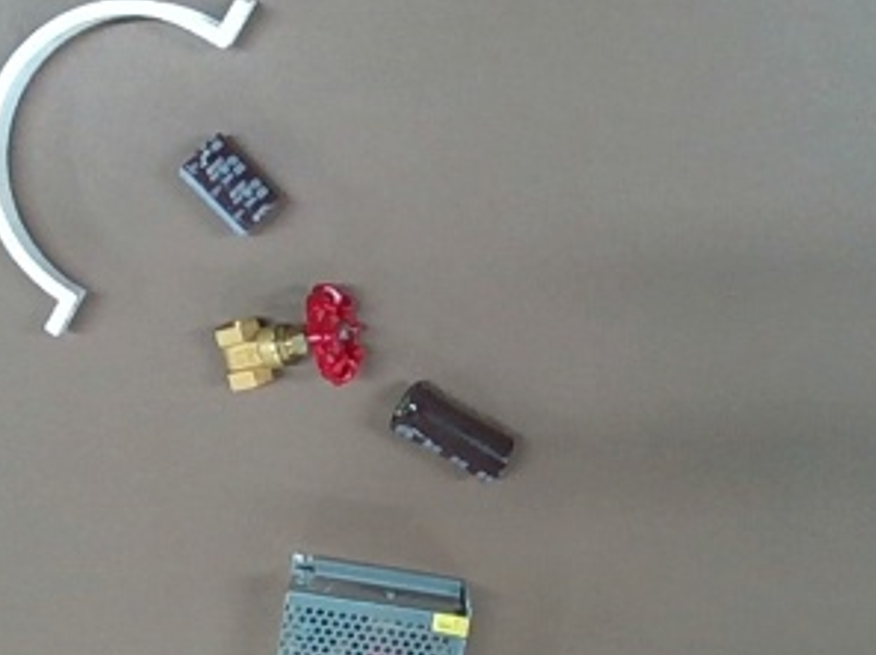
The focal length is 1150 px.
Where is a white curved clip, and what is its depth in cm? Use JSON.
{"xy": [122, 10], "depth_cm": 57.4}
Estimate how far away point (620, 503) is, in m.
0.628
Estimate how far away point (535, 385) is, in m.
0.616
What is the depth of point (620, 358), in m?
0.611
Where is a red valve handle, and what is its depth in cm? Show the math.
Pixel: (331, 328)
Endpoints: (316, 288), (352, 378)
Size in the image = √((352 − 316)² + (378 − 288)²) = 97 px
Physical size ≈ 5.0 cm
Distance = focal length × physical size / size in the image = 1150 × 5.0 / 97 = 59.3 cm
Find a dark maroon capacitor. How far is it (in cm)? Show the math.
Pixel: (429, 417)
Endpoints: (401, 402), (507, 460)
Size in the image = √((507 − 401)² + (460 − 402)²) = 121 px
Physical size ≈ 6.3 cm
Distance = focal length × physical size / size in the image = 1150 × 6.3 / 121 = 59.9 cm
